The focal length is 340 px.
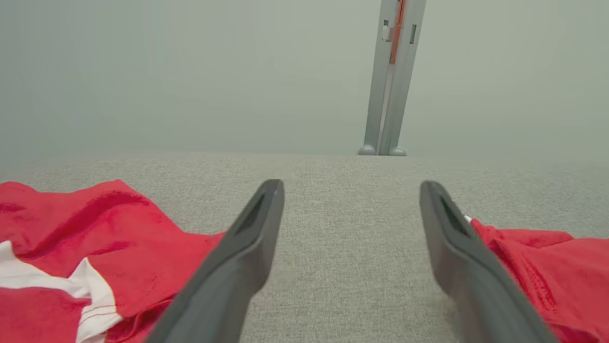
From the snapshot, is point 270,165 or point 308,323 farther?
point 270,165

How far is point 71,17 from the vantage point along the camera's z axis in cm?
63.2

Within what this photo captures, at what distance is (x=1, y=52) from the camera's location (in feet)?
2.158

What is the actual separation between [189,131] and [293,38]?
0.293 metres

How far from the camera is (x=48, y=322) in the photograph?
19.8 cm

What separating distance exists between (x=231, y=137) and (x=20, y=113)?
0.411m

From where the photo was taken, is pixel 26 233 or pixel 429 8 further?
pixel 429 8

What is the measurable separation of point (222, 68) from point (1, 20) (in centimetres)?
38.3

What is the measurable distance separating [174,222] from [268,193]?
23.7 centimetres

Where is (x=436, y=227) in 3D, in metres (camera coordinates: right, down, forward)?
(0.036, 0.015, 0.089)

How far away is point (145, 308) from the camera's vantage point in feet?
0.633

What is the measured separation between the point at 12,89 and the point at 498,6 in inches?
37.53

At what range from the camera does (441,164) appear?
0.433 metres

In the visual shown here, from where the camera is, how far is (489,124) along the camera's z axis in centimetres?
74.9

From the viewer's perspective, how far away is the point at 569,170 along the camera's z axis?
1.445 feet

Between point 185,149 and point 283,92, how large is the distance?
25.0 centimetres

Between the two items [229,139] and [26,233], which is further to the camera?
[229,139]

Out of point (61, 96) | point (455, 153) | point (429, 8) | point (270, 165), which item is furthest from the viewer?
point (455, 153)

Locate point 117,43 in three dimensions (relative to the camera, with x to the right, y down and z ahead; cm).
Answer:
(-34.1, -23.5, 65.6)

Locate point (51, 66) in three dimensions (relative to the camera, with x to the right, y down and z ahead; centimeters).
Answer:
(-47.1, -19.7, 67.3)

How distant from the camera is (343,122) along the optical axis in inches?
29.44

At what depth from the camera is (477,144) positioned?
2.536 feet

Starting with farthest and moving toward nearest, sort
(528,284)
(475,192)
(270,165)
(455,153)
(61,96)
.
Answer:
(455,153)
(61,96)
(270,165)
(475,192)
(528,284)
